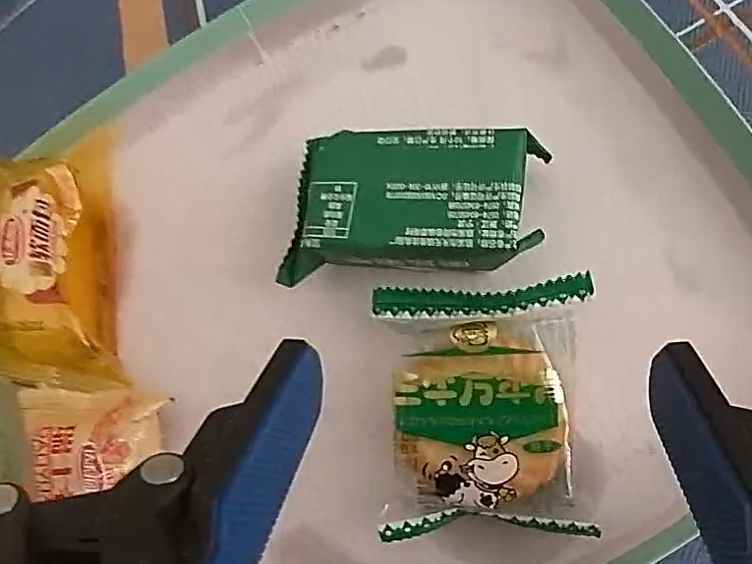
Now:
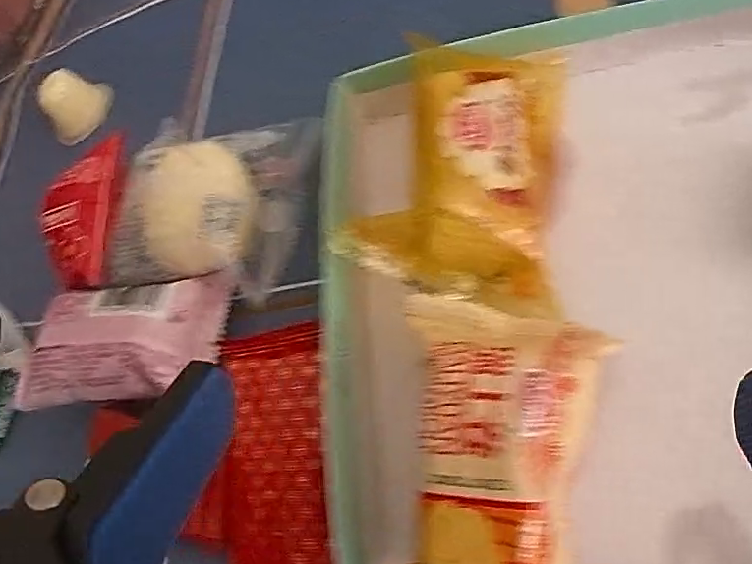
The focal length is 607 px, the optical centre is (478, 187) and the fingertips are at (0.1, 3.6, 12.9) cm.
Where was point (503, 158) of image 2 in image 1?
[36, 262]
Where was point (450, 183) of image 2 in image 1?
[4, 297]
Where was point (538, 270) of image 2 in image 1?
[102, 347]
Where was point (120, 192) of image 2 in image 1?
out of view
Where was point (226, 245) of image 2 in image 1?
out of view
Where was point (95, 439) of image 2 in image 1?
out of view
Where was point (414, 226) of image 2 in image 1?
out of view
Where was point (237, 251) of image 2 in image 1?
out of view
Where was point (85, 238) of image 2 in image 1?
out of view
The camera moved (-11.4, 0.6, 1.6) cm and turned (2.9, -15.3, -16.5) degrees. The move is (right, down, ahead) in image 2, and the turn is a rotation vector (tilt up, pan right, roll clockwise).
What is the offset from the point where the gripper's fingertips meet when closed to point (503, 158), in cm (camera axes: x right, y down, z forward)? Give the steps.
In image 1: (36, 262)
Lens distortion: too large to triangulate
Depth by eye ≈ 18.4 cm
Right of the camera = (x − centre x) × depth / focal length = (503 − 478) × 18.4 / 607 = 0.8 cm
Down from the camera = (y − centre y) × depth / focal length = (158 − 187) × 18.4 / 607 = -0.9 cm
Offset = (right, down, depth) − fingertips = (0.8, -0.9, 18.4) − (0.1, 3.6, 12.9) = (0.7, -4.5, 5.5) cm
Between the fingers? no
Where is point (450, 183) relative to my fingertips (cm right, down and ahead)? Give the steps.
In image 1: (4, 297)
Lens distortion: too large to triangulate
Depth by eye ≈ 18.2 cm
Right of the camera = (x − centre x) × depth / focal length = (450 − 478) × 18.2 / 607 = -0.8 cm
Down from the camera = (y − centre y) × depth / focal length = (183 − 187) × 18.2 / 607 = -0.1 cm
Offset = (right, down, depth) − fingertips = (-0.8, -0.1, 18.2) − (0.1, 3.6, 12.9) = (-0.9, -3.7, 5.3) cm
Between the fingers? no
